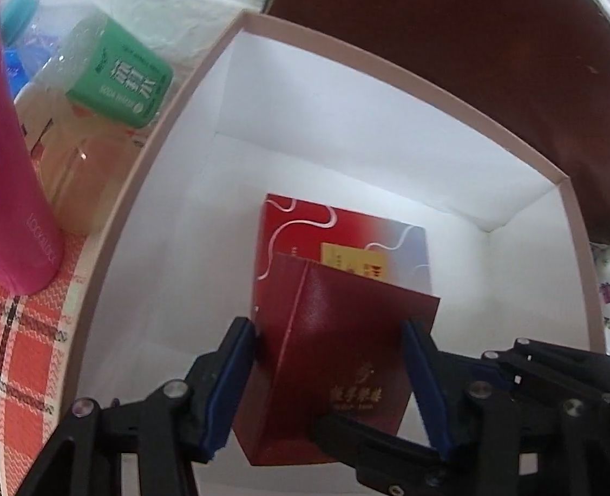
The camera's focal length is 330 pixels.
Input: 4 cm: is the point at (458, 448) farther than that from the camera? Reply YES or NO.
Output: YES
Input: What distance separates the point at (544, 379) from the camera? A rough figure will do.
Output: 10 cm
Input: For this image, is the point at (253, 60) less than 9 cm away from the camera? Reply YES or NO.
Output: NO
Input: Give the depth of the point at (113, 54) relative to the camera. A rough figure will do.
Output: 14 cm
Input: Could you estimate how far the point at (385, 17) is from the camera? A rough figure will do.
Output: 16 cm
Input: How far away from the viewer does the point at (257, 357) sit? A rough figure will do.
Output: 12 cm
